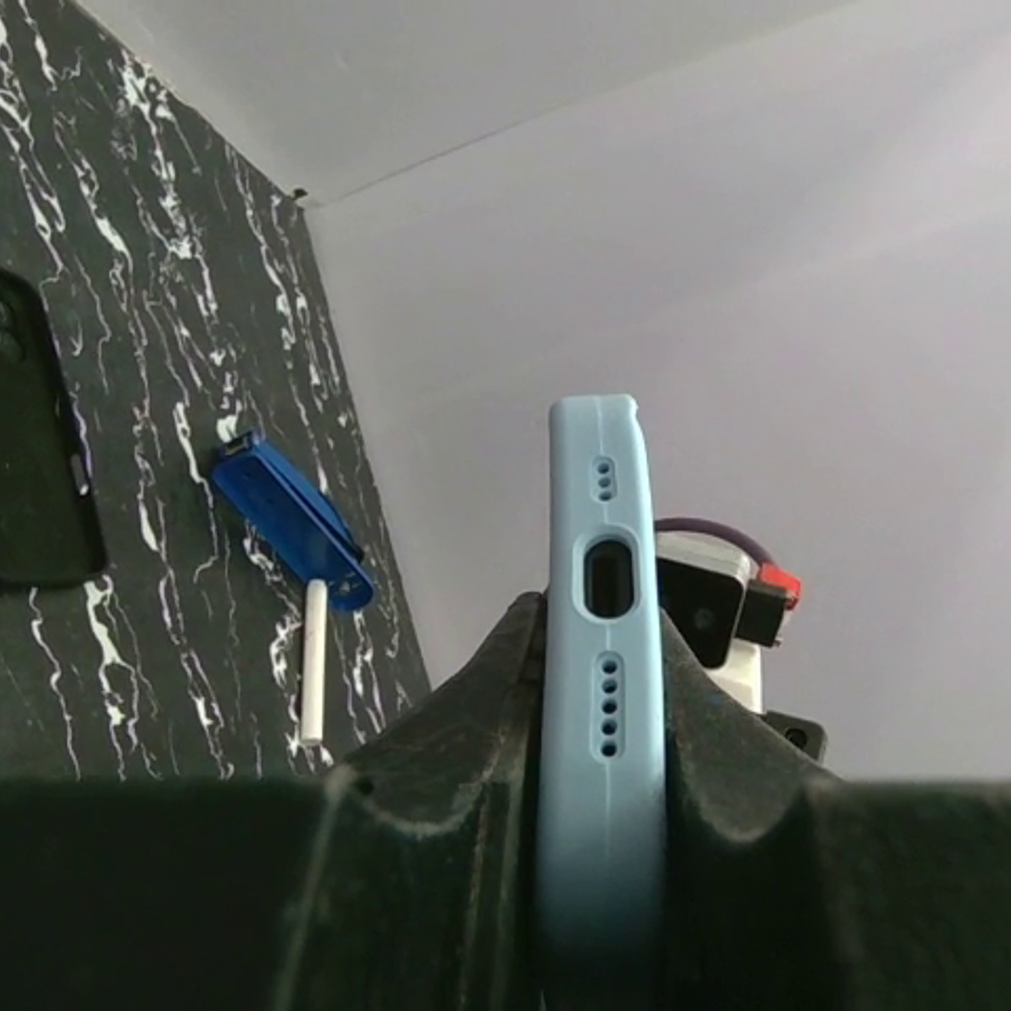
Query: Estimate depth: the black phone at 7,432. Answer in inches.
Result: Its depth is about 15.5 in.
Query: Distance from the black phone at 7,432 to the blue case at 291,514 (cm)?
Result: approx 21.0 cm
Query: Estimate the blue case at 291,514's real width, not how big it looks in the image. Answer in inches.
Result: Roughly 2.0 in.
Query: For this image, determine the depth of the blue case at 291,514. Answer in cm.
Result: About 59.3 cm from the camera.
